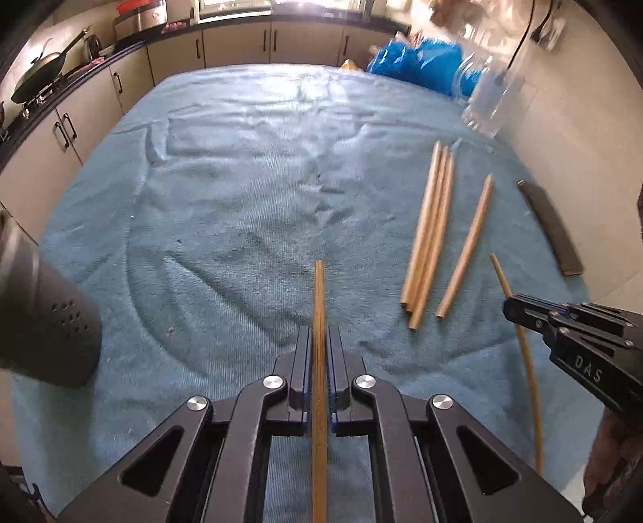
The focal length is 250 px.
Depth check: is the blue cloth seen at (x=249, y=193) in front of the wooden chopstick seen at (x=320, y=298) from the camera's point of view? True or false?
false

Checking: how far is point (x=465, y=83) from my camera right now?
32.1 centimeters

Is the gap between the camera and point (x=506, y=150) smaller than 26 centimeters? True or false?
false

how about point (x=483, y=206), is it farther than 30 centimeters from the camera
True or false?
false

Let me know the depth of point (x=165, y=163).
19.3 centimeters

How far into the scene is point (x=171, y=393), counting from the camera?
11.0 centimeters

